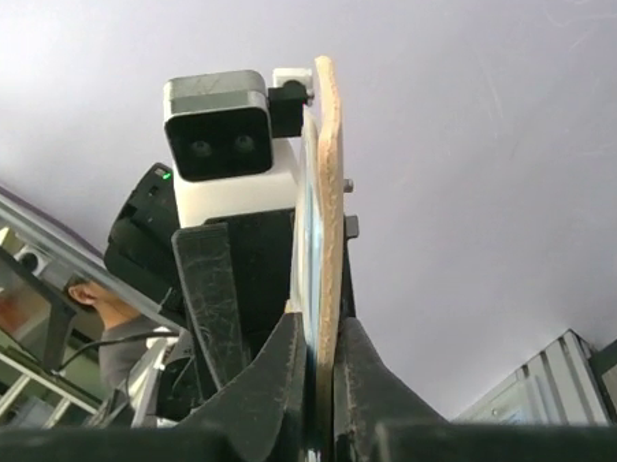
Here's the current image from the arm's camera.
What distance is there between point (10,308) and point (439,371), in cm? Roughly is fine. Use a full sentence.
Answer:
A string stretched from point (10,308) to point (439,371) would measure 53cm.
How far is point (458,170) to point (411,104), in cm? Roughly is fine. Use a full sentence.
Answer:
Point (411,104) lies at a distance from point (458,170) of about 9cm.
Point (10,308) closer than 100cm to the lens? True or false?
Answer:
True.
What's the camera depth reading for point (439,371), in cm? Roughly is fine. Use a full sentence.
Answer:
From the viewpoint of this photo, point (439,371) is 76cm away.
